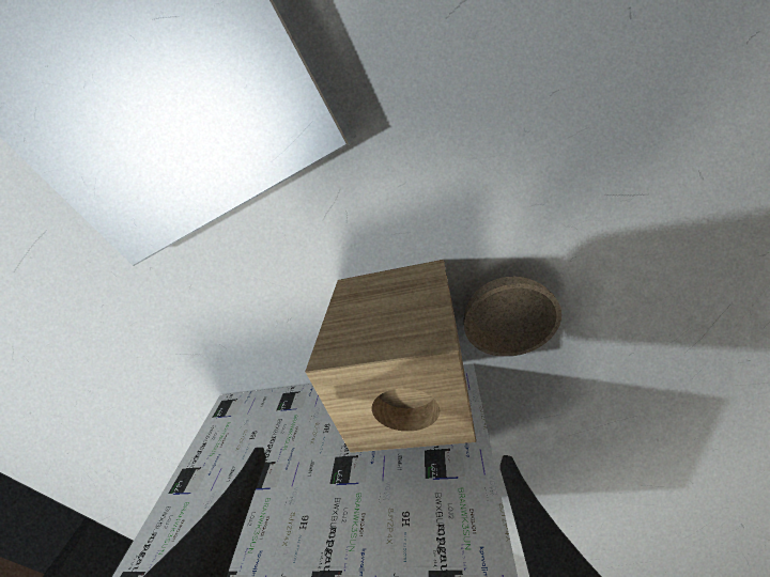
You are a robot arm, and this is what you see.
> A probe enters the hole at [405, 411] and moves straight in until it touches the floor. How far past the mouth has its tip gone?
13 mm
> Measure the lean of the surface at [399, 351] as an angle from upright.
0°
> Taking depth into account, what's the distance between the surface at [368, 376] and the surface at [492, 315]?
100 mm
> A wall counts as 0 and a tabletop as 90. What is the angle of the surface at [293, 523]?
0°
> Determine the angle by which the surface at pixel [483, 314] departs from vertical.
90°
